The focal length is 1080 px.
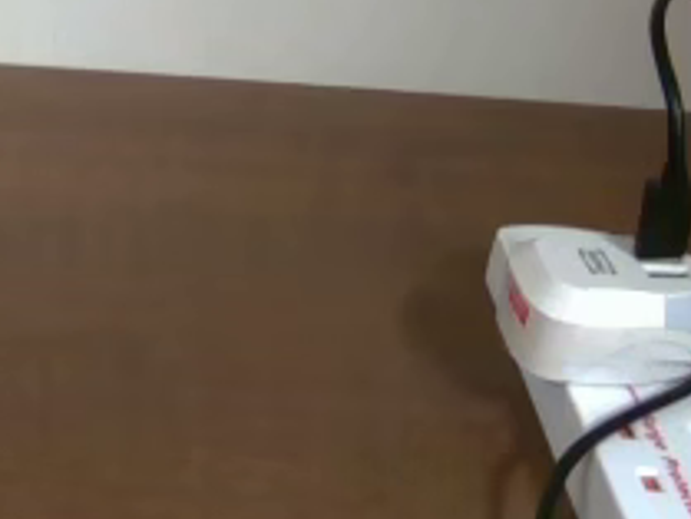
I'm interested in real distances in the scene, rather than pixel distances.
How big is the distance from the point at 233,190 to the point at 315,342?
11.9cm

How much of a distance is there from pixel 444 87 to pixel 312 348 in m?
0.27

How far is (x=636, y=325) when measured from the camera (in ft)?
1.21

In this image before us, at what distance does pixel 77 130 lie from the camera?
537 millimetres

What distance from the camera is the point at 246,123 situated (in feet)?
1.88

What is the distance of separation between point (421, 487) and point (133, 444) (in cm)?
9.3

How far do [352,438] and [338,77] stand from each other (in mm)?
302

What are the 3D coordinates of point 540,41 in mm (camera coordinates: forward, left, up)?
(635, -104, 122)

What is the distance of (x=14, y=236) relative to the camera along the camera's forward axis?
44.6cm

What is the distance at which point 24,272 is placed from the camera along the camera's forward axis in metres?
0.42

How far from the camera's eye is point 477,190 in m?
0.55

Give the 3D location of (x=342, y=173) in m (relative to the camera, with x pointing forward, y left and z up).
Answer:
(0.539, 0.004, 0.042)

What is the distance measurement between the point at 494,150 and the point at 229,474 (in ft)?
0.95

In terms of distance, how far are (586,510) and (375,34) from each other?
0.34 metres

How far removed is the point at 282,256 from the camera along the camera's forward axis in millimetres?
468

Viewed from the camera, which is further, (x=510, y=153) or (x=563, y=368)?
(x=510, y=153)

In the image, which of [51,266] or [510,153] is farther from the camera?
[510,153]

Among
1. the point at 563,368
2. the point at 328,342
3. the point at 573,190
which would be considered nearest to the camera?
the point at 563,368

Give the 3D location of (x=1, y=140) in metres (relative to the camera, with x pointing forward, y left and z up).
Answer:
(0.517, 0.171, 0.059)

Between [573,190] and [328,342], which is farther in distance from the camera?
[573,190]

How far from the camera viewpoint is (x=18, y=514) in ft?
1.04

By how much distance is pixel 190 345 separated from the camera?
402 millimetres

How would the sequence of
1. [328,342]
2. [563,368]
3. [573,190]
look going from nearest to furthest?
[563,368] < [328,342] < [573,190]
